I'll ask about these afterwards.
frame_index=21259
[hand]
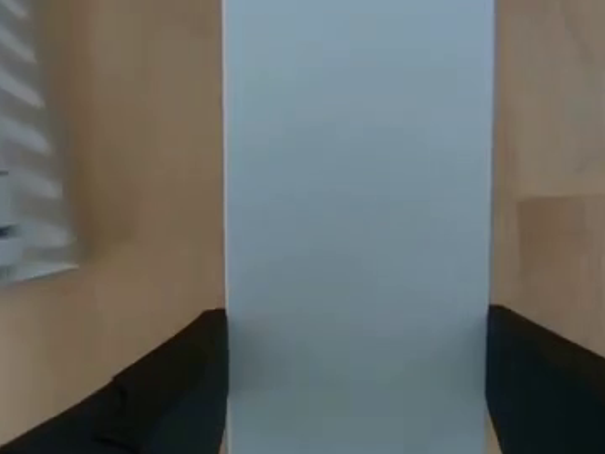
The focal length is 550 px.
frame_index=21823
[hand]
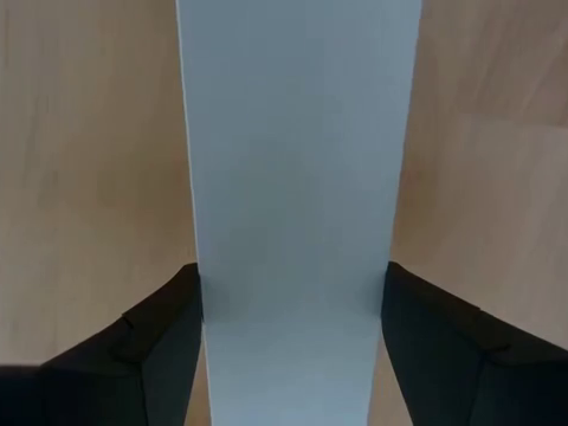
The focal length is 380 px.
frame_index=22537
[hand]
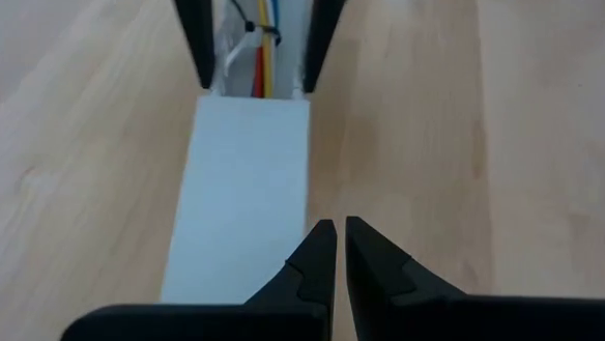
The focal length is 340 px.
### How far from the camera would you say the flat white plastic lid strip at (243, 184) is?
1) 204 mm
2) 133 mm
2) 133 mm

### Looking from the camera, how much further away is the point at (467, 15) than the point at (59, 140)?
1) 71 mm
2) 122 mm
1) 71 mm

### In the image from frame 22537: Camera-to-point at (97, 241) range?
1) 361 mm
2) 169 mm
2) 169 mm

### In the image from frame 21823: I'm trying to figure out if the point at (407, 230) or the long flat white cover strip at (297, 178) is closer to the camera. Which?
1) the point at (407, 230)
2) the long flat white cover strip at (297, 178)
2) the long flat white cover strip at (297, 178)

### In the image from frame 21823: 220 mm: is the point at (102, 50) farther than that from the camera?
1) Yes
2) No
2) No

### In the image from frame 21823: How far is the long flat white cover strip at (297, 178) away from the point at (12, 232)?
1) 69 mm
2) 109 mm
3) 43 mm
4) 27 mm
2) 109 mm

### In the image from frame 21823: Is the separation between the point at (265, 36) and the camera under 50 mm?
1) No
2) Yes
1) No

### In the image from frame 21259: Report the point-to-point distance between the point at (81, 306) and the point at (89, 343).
12 mm.

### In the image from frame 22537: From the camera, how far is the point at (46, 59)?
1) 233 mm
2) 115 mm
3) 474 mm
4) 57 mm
1) 233 mm

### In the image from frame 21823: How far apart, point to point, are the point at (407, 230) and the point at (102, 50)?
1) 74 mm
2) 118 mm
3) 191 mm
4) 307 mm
2) 118 mm

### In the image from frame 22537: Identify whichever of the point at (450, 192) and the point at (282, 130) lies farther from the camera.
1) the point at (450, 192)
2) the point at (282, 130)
1) the point at (450, 192)

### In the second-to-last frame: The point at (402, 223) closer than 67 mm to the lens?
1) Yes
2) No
2) No

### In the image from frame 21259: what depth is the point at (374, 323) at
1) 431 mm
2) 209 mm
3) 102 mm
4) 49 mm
3) 102 mm

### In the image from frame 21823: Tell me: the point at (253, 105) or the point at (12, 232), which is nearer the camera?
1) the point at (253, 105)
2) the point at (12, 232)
1) the point at (253, 105)

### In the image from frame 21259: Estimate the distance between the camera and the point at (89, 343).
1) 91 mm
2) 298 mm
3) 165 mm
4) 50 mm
3) 165 mm

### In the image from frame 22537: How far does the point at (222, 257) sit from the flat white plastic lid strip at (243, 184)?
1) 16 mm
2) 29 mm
2) 29 mm

